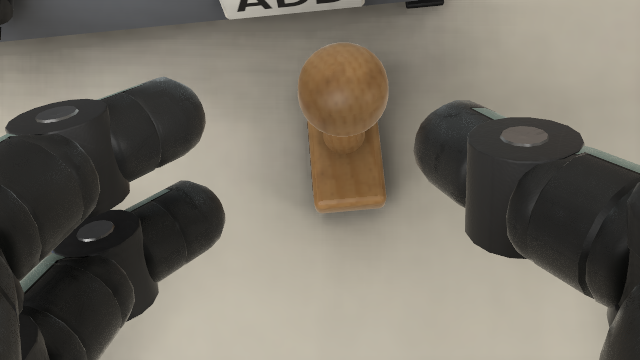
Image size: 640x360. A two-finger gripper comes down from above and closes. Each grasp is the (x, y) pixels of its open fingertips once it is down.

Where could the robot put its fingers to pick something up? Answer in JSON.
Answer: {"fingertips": [[272, 112], [413, 107]]}

